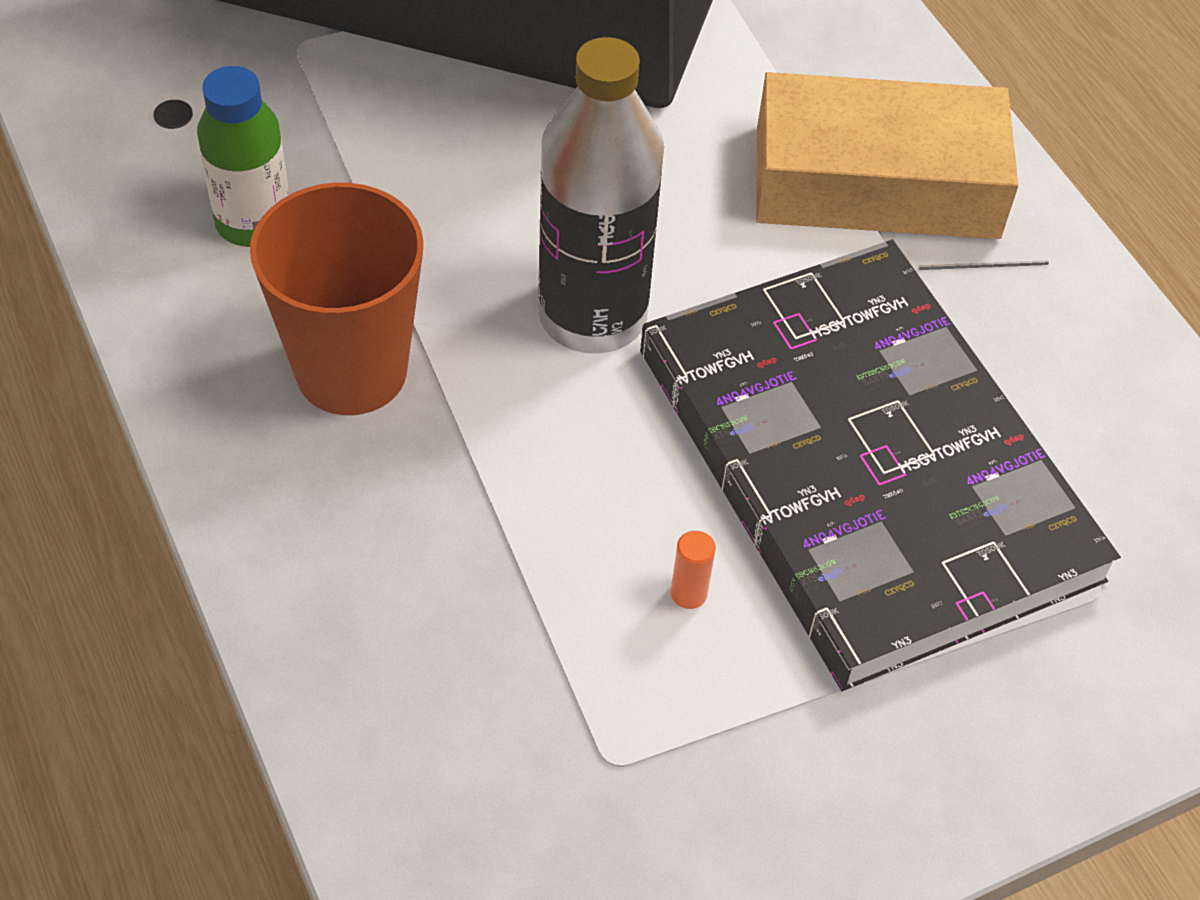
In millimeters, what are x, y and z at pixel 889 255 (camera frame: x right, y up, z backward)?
(162, 109, -1028)

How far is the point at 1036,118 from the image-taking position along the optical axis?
6.744 ft

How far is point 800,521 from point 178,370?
0.35 meters

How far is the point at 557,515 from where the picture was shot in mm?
949

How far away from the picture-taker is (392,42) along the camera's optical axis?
3.742 feet

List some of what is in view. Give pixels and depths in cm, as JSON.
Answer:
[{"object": "cylinder", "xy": [692, 569], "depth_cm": 88.8}, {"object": "book", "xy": [874, 462], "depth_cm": 94.6}]

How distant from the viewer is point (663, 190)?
1082 mm

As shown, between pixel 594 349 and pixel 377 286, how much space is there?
0.12m

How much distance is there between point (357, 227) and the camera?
95.8cm

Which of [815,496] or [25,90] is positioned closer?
[815,496]

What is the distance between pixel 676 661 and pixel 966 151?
35.3 centimetres

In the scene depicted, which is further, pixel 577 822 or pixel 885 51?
pixel 885 51

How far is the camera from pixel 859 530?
92.2 centimetres

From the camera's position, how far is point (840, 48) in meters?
1.16

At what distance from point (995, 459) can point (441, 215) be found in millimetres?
347

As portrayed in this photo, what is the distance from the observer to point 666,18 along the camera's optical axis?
1028mm

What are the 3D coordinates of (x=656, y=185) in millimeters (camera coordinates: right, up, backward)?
(28, 133, -926)

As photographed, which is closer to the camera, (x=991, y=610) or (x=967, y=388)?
(x=991, y=610)
